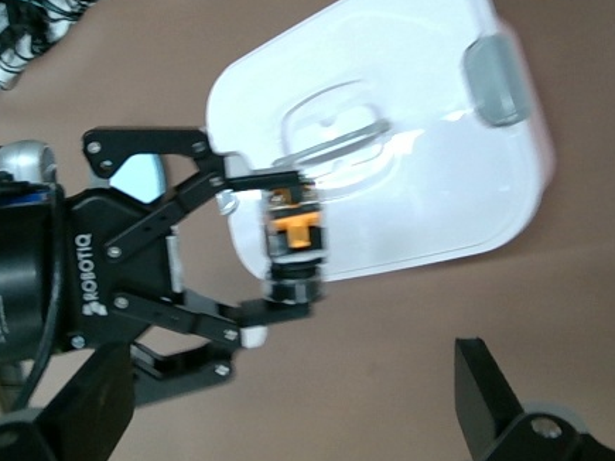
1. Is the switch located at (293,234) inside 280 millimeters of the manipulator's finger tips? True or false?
True.
